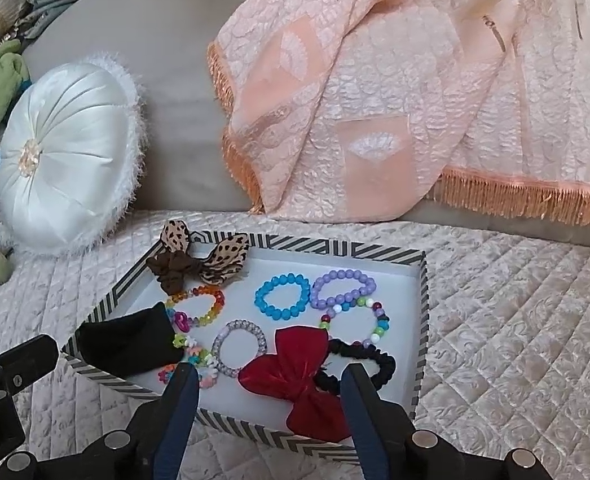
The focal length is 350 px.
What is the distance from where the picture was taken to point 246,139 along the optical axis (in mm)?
486

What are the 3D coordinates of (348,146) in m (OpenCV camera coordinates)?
(0.074, -0.127, 0.458)

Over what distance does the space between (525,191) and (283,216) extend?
353 mm

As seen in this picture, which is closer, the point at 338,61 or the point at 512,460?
the point at 512,460

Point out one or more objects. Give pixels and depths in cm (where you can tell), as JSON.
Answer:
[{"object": "red bow", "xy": [301, 387], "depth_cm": 25.0}, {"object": "black scrunchie", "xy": [365, 363]}]

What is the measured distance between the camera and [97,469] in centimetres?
5.6

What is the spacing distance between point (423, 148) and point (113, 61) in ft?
1.795

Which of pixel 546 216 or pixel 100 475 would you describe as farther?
pixel 546 216

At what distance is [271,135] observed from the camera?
0.477m

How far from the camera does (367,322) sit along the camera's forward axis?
0.326 metres

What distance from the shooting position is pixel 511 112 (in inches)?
14.04

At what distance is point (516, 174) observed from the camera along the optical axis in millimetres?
381

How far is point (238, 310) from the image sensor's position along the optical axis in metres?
0.357

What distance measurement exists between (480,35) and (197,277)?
0.481 metres

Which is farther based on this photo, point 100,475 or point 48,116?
point 48,116

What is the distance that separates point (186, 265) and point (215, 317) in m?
0.068

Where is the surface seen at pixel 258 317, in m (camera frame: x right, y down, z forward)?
(-0.037, 0.079, 0.346)

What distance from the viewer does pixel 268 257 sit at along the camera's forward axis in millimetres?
423
